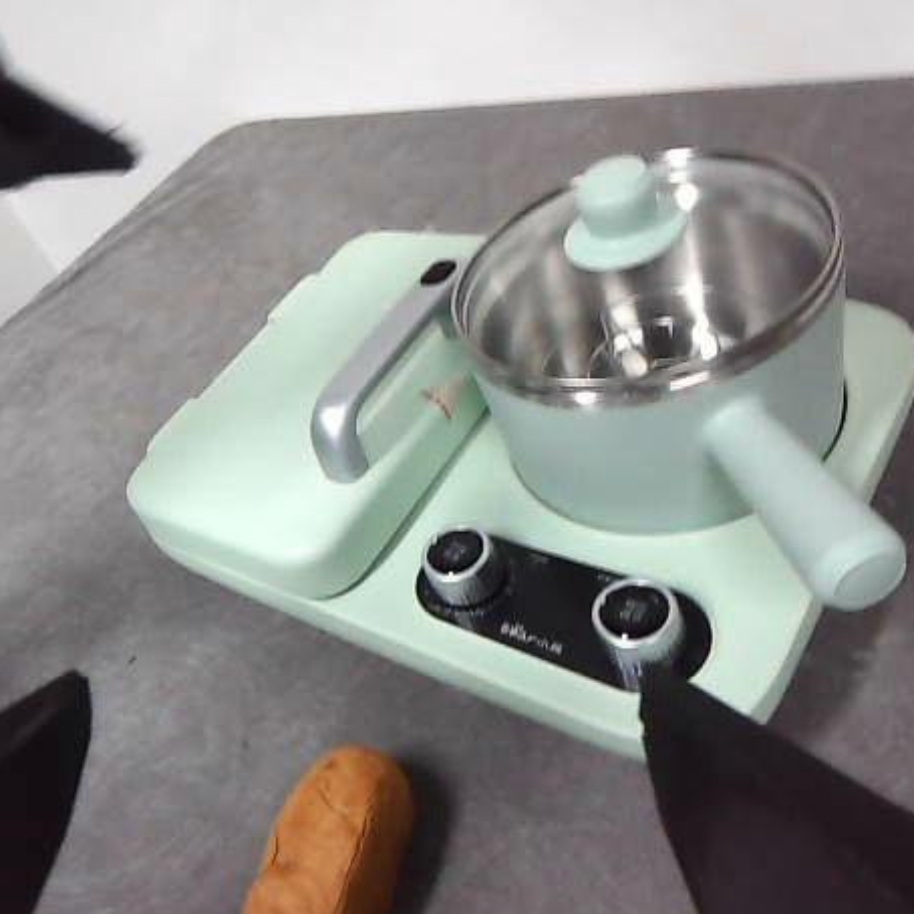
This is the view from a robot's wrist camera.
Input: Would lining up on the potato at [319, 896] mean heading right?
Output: No.
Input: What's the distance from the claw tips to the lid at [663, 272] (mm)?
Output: 322 millimeters.
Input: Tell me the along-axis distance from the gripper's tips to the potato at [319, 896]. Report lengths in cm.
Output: 17.0 centimeters.
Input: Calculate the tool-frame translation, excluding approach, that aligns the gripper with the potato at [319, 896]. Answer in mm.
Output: Left 18 millimeters, down 210 millimeters.
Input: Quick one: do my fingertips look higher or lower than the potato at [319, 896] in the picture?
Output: Higher.
